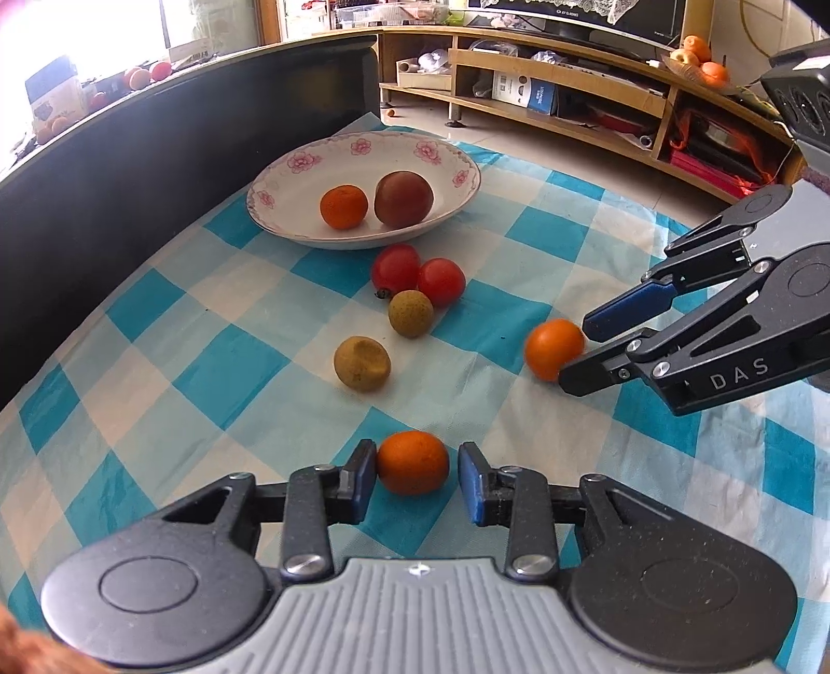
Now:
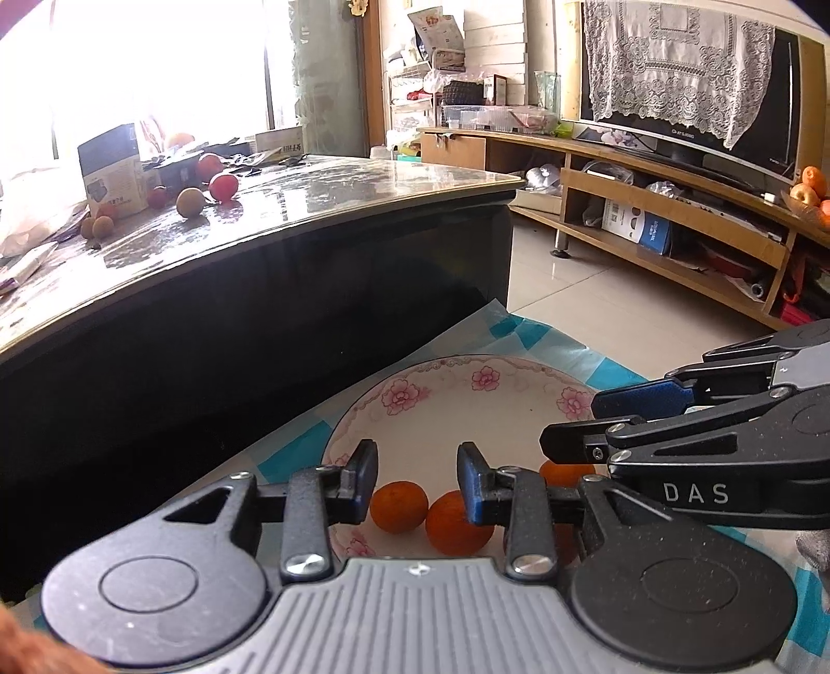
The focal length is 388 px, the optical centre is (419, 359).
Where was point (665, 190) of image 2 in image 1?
[547, 57]
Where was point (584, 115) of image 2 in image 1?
[472, 4]
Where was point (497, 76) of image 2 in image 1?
out of view
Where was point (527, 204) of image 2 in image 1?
[420, 85]
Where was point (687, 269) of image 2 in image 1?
[575, 125]
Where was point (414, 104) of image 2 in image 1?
[309, 13]
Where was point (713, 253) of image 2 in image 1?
[600, 112]
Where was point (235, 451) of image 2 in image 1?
[184, 228]
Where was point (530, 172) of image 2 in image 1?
[422, 58]
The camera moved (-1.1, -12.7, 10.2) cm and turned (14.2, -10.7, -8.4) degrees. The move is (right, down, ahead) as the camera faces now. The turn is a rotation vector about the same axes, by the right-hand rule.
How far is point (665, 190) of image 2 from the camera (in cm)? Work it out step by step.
In image 1: (547, 57)
Lens distortion: too large to triangulate
Depth by eye ≈ 78.8 cm
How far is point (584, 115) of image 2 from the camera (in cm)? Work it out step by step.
In image 1: (472, 4)
Lens distortion: too large to triangulate
Depth by eye ≈ 103.6 cm
